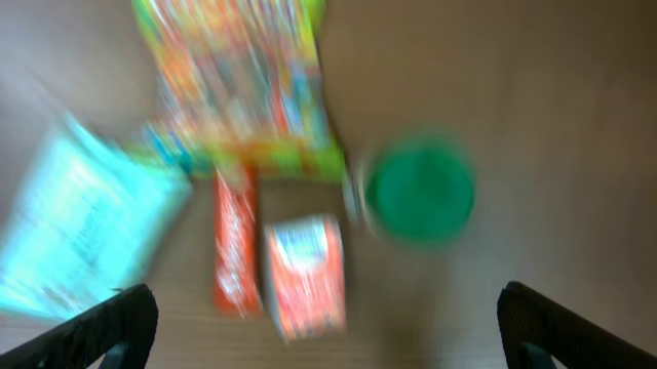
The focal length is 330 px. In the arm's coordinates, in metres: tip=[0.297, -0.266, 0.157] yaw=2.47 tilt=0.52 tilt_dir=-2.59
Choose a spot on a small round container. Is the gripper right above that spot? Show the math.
Small round container: at (409, 180)
Going straight down, the gripper lands at: (288, 239)
Gap right in the image ~ 0.064 m
Gap up in the image ~ 0.039 m
Image right, in the arm's axes = (cos(yaw), sin(yaw)) = (cos(2.47), sin(2.47)) = (-0.783, 0.622)
Image up, in the arm's axes = (-sin(yaw), cos(yaw)) = (-0.622, -0.783)
Move = gap right * image right + gap up * image up = 0.064 * (-0.783, 0.622) + 0.039 * (-0.622, -0.783) = (-0.074, 0.009) m
Target = tip + move = (0.297, -0.266) + (-0.074, 0.009) = (0.223, -0.257) m
Length of the move = sqrt((-0.074)**2 + 0.009**2) = 0.075 m
Lined up (within 0.02 m)? 0.075 >= 0.02, so no
